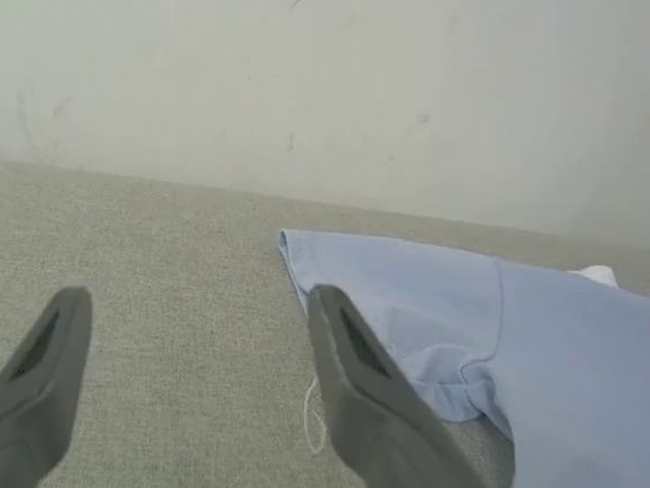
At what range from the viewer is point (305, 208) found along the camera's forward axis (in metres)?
0.416

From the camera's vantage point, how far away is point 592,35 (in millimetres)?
562

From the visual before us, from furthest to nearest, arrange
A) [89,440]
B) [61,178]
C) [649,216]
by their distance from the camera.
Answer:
[649,216] → [61,178] → [89,440]

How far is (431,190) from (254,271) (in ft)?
1.184

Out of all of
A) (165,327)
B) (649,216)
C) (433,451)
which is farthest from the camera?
(649,216)

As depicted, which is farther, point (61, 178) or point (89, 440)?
point (61, 178)

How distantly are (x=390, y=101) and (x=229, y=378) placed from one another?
39.1cm

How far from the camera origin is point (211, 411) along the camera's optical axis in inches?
8.87

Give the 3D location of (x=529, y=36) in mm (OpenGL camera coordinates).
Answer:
(187, 193, -550)

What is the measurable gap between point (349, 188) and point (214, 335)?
1.225 ft

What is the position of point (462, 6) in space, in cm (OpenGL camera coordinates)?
(12.1, 21.3, -51.9)

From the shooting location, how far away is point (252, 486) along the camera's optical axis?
0.671 ft

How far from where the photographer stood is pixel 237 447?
215mm

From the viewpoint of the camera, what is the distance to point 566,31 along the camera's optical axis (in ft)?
1.817

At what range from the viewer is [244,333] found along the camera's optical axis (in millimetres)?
269

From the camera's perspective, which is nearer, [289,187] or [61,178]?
[61,178]

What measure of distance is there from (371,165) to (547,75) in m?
0.185

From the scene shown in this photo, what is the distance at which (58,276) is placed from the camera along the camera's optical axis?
26.7cm

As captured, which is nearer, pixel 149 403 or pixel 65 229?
pixel 149 403

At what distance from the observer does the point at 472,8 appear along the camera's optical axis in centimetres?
52.2

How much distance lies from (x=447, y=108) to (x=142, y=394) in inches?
17.75

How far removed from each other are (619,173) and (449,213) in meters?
0.188

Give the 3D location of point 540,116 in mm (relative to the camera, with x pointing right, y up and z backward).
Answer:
(214, 130, -605)
